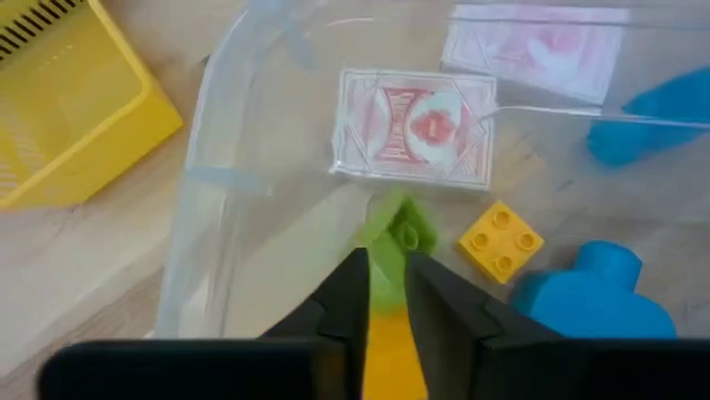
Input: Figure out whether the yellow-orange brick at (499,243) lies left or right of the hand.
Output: Right.
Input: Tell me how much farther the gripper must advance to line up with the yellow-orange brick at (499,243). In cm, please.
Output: 7.4 centimeters.
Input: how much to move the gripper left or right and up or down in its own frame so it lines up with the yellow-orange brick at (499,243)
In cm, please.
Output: 6.5 centimeters to the right; 2.9 centimeters down.
